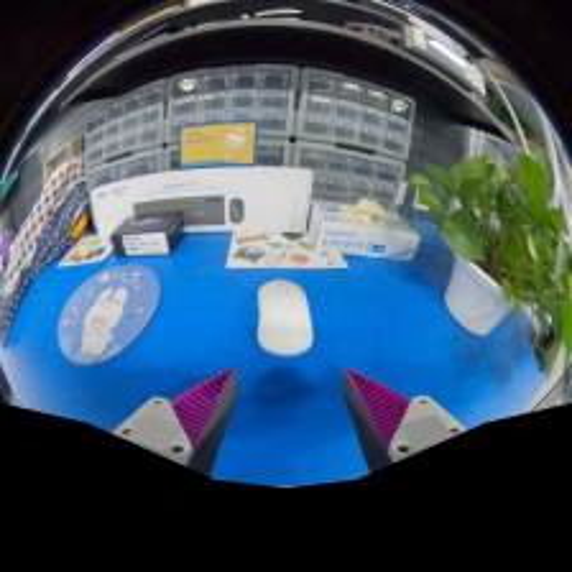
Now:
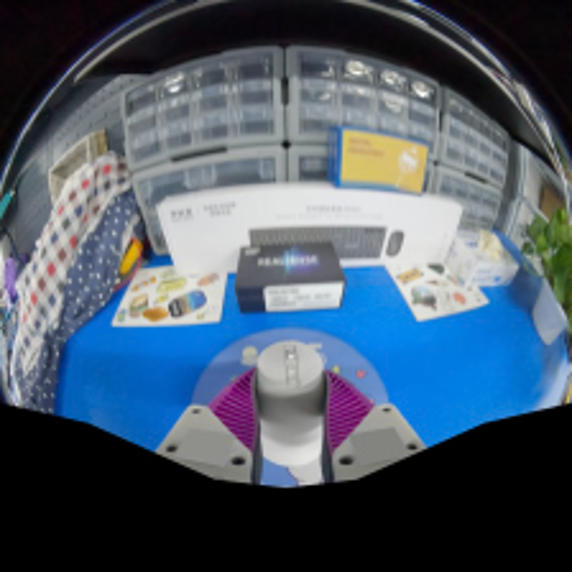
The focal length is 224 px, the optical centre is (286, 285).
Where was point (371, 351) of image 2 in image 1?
[169, 281]
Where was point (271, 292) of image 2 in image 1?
[126, 239]
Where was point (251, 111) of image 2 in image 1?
[146, 126]
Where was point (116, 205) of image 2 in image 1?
[75, 191]
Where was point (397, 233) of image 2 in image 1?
[235, 201]
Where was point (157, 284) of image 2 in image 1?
[88, 244]
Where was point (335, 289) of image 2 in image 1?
[161, 238]
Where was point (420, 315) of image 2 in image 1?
[231, 264]
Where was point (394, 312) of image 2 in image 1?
[210, 261]
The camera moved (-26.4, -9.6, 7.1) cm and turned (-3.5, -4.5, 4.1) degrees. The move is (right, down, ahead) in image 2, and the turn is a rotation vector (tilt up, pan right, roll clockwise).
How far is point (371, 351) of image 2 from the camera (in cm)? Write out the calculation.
In image 1: (169, 281)
Lens distortion: too large to triangulate
Depth: about 25.7 cm
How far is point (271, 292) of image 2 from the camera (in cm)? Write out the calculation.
In image 1: (126, 239)
Lens distortion: too large to triangulate
Depth: about 28.3 cm
